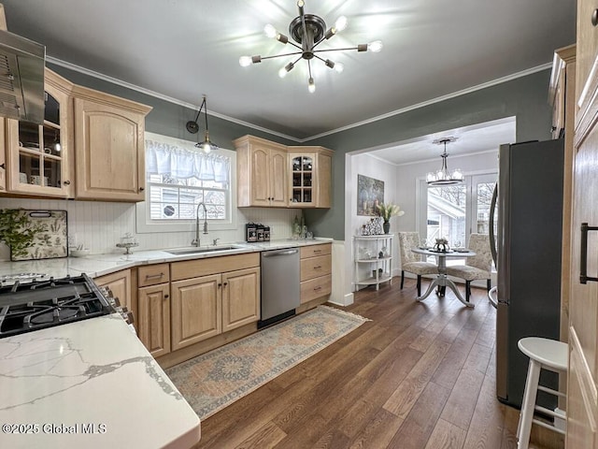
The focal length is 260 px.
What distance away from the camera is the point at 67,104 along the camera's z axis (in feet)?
6.10

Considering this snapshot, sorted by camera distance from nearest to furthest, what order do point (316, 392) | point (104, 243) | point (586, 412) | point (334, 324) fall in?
point (586, 412) < point (316, 392) < point (104, 243) < point (334, 324)

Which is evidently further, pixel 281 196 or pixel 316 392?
pixel 281 196

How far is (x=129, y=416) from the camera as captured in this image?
405mm

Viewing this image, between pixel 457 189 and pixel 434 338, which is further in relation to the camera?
pixel 457 189

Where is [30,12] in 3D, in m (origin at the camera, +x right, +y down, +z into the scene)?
(-1.65, -1.30, 1.58)

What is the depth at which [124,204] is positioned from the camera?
2.42 metres

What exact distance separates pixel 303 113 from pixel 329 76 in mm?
855

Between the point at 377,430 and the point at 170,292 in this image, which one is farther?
the point at 170,292

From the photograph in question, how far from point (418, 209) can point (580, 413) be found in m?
5.16

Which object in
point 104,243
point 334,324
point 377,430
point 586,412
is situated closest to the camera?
point 586,412

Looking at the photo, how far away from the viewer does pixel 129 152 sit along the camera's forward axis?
2158mm

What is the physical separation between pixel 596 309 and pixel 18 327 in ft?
4.96

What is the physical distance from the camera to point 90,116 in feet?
6.43

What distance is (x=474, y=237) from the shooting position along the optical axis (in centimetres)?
418

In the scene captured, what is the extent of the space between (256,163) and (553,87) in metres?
2.68

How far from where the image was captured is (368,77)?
230cm

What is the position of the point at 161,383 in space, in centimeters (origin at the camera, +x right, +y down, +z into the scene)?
(-26, 30, 49)

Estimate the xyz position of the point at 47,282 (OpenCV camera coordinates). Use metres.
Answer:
(-1.26, 0.29, 1.29)

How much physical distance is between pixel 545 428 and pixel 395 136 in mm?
2721

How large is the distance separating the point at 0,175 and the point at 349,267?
339cm

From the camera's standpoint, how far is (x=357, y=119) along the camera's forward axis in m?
3.27

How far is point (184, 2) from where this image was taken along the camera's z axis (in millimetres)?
1527
